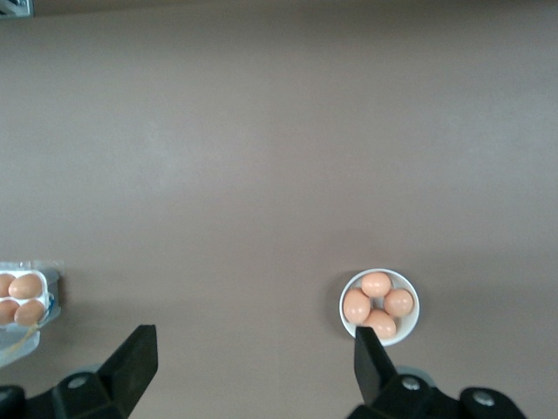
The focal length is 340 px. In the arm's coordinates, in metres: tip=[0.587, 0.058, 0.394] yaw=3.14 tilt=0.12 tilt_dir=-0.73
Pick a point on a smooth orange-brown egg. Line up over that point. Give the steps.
Smooth orange-brown egg: at (378, 320)
Where the gripper would land: (294, 238)
Gap right in the image ≈ 0.127 m
Gap up in the image ≈ -0.120 m
Image right, in the arm's axes = (cos(yaw), sin(yaw)) = (cos(3.14), sin(3.14)) = (-1.000, 0.002)
Image up, in the arm's axes = (-sin(yaw), cos(yaw)) = (-0.002, -1.000)
Move = gap right × image right + gap up × image up = 0.127 × (-1.000, 0.002) + (-0.120) × (-0.002, -1.000) = (-0.127, 0.120) m
New position = tip + move = (0.587, 0.058) + (-0.127, 0.120) = (0.460, 0.178) m
Length of the move = √((-0.127)² + 0.120²) = 0.175 m
Already lined up (within 0.02 m)? 0.175 ≥ 0.02, so no
